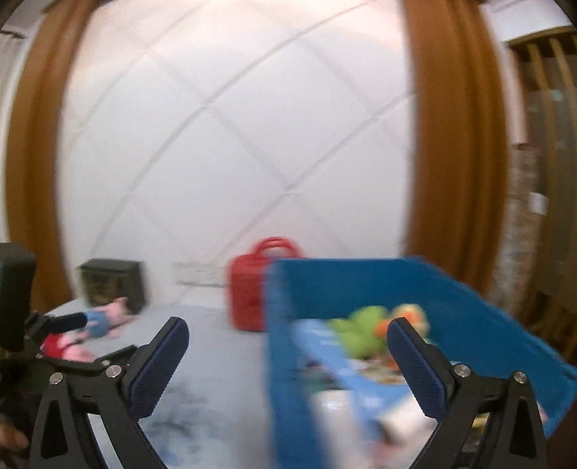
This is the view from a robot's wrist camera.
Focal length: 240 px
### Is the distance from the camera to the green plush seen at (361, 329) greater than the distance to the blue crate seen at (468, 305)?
yep

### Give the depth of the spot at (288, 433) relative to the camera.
roughly 14.5 centimetres

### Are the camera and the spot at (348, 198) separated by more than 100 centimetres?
nope

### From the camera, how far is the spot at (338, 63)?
roughly 67.3 centimetres

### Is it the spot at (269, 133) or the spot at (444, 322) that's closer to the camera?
the spot at (444, 322)

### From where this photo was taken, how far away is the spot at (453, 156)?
roughly 64.8 centimetres

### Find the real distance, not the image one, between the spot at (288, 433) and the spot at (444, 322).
roughly 44.6 centimetres

